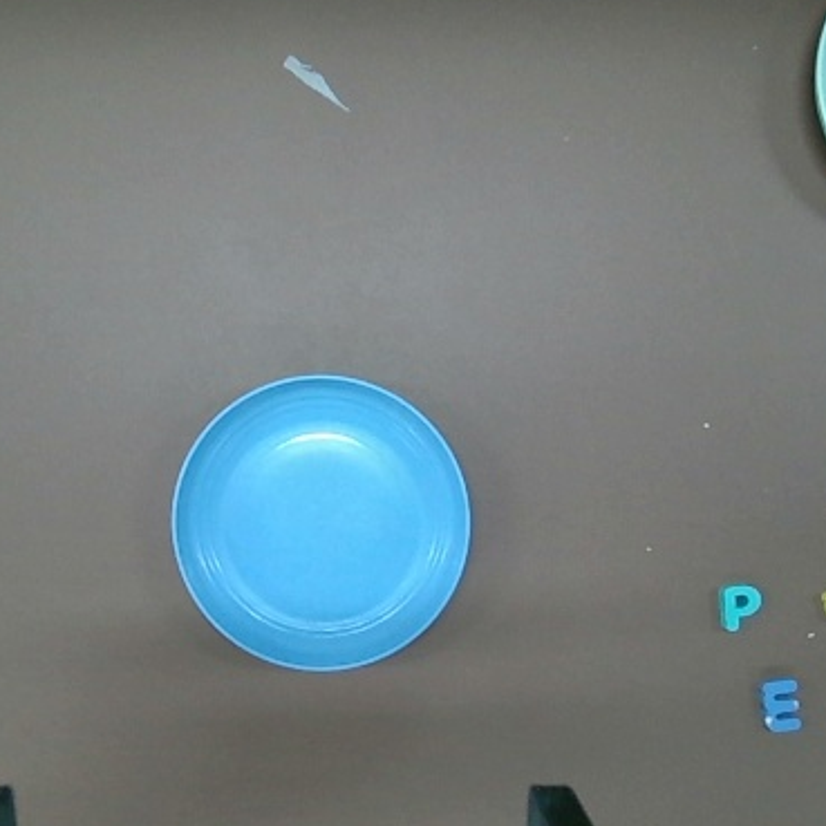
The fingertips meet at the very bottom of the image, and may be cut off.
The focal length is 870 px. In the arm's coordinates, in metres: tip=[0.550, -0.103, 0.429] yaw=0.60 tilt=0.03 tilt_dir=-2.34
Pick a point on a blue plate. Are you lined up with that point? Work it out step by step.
Blue plate: pixel (318, 500)
Where the gripper would land: (331, 510)
Gap right in the image ≈ -0.009 m
Gap up in the image ≈ 0.007 m
Image right, in the arm's axes = (cos(yaw), sin(yaw)) = (cos(0.60), sin(0.60)) = (0.825, 0.565)
Image up, in the arm's axes = (-sin(yaw), cos(yaw)) = (-0.565, 0.825)
Move = gap right × image right + gap up × image up = -0.009 × (0.825, 0.565) + 0.007 × (-0.565, 0.825) = (-0.011, 0.001) m
Target = tip + move = (0.550, -0.103) + (-0.011, 0.001) = (0.539, -0.102) m
Length of the move = √((-0.011)² + 0.001²) = 0.011 m
Lined up (within 0.02 m)? 0.011 < 0.02, so yes
